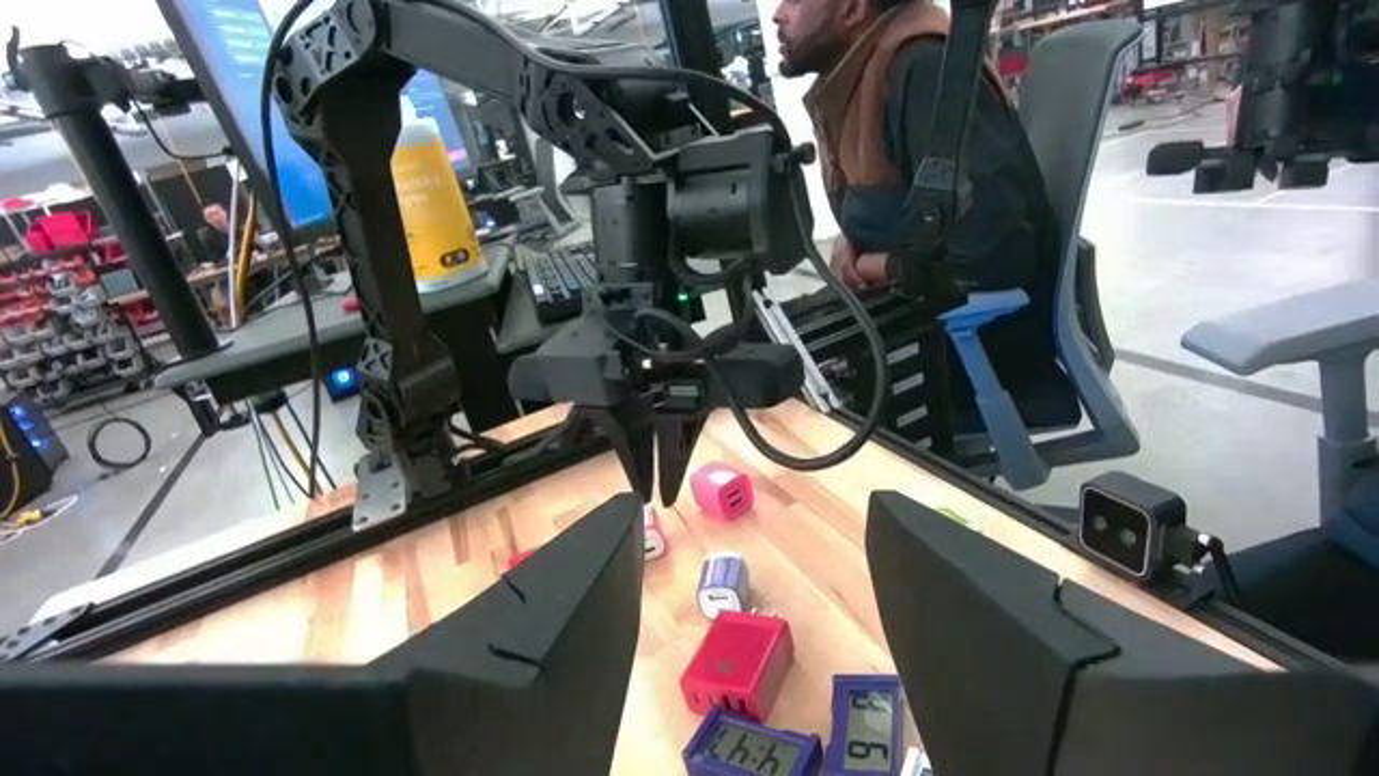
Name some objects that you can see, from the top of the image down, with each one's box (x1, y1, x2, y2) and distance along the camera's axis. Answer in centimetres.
1. office chair: [942, 19, 1142, 489], 104.1 cm
2. office chair: [1181, 280, 1379, 569], 70.9 cm
3. black camera: [1077, 472, 1187, 582], 38.3 cm
4. white and purple cube: [698, 552, 750, 619], 44.8 cm
5. red cube: [681, 610, 793, 722], 37.9 cm
6. purple digital timer: [823, 675, 905, 776], 35.0 cm

